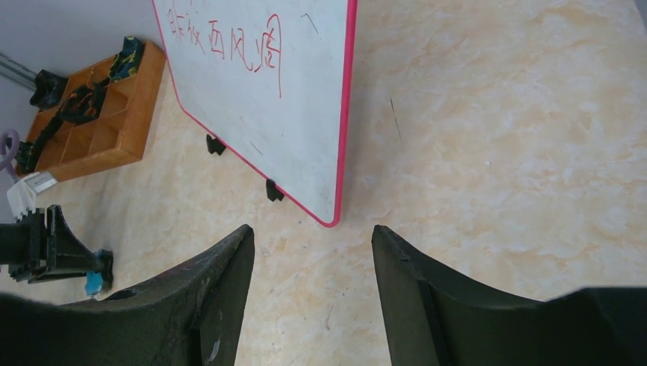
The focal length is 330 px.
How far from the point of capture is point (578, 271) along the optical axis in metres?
0.300

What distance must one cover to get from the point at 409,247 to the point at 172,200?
518 millimetres

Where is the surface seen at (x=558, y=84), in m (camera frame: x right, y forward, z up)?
(0.264, 0.367, 0.114)

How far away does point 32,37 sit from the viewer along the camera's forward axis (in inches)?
27.53

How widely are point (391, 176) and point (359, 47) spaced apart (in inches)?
8.89

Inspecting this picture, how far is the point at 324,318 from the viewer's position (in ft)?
1.238

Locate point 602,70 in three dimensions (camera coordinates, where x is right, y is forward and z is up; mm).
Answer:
(302, 353, 125)

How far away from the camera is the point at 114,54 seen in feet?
2.403

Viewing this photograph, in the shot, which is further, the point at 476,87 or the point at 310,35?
the point at 476,87

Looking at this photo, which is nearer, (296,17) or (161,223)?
(296,17)

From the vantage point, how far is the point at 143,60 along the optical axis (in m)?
0.661

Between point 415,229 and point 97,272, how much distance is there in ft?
1.647

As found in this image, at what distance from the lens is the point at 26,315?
36mm

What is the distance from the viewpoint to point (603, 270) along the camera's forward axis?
293 mm

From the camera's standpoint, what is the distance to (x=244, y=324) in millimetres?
415

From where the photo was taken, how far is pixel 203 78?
473 millimetres

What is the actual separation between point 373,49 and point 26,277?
59.8 cm

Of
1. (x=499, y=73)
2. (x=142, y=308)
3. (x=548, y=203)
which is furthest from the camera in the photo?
(x=499, y=73)

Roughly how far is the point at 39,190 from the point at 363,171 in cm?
48.4

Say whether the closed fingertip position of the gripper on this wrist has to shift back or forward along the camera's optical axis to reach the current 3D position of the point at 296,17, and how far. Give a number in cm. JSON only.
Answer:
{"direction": "forward", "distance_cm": 12.6}

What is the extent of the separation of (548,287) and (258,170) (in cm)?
35.6

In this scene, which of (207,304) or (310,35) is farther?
(310,35)

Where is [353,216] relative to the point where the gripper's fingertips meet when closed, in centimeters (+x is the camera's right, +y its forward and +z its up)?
(4.1, 25.9, -1.8)

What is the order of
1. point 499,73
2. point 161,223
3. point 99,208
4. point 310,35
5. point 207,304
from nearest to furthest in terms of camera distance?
point 207,304 < point 310,35 < point 499,73 < point 161,223 < point 99,208

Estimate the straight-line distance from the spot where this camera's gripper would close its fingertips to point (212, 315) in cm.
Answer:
6.8

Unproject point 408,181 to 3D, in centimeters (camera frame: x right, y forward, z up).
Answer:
(10.2, 39.6, 0.4)

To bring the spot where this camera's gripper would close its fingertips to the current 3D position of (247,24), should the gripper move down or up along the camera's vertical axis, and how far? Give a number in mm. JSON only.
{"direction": "up", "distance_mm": 185}
